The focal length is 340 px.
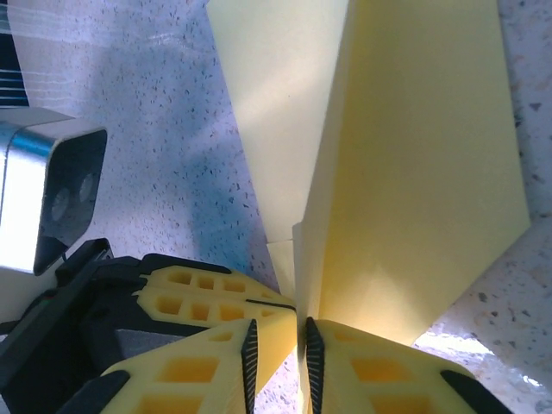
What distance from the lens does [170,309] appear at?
12.8cm

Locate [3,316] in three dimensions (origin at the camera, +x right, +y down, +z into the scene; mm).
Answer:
(-96, 37, 117)

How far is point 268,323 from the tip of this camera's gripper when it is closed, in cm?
3.4

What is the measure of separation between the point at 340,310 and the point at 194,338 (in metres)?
0.06

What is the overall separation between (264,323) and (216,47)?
122 mm

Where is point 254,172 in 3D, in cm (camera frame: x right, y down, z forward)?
(-1.0, -1.7, 15.0)

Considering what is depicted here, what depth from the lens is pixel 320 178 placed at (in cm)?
11.8

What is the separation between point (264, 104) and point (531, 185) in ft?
0.31

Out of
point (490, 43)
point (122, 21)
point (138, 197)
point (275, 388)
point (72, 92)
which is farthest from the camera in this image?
point (72, 92)

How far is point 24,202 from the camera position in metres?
0.09

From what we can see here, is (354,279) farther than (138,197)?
No

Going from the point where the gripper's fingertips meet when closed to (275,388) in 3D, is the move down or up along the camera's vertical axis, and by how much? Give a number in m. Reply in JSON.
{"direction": "down", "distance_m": 0.055}

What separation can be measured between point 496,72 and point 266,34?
0.08 m

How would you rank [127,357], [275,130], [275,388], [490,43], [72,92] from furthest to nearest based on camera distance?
[72,92], [275,388], [275,130], [127,357], [490,43]

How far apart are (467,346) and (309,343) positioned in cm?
4.5

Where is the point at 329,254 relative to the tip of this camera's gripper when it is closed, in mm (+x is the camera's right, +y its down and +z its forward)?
(17, -19, 28)

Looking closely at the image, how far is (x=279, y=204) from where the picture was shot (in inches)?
5.57

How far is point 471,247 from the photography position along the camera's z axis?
87 mm

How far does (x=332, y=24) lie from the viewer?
10.6 centimetres

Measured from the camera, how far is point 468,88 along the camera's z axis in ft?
0.26

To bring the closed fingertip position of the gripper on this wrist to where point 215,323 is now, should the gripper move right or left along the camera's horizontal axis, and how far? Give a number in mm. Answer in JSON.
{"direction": "left", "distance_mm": 24}

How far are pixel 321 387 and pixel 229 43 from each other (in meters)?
0.14

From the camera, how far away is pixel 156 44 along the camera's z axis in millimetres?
198

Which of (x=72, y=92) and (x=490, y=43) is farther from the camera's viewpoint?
(x=72, y=92)

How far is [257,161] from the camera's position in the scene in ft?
0.48

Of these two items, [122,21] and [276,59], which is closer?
[276,59]

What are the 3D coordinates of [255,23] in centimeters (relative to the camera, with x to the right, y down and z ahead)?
(-0.8, -7.3, 13.2)
